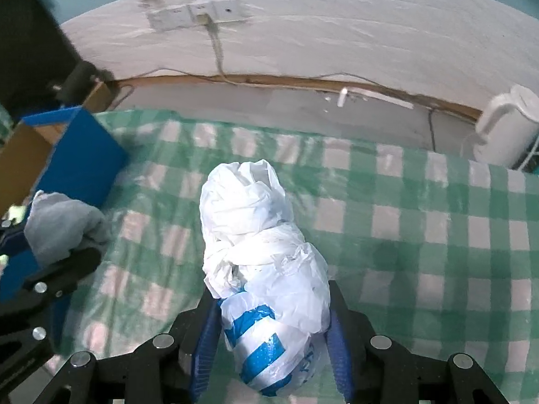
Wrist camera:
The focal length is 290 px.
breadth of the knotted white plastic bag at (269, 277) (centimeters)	4.3
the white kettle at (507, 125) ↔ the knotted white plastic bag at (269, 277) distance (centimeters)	74.6
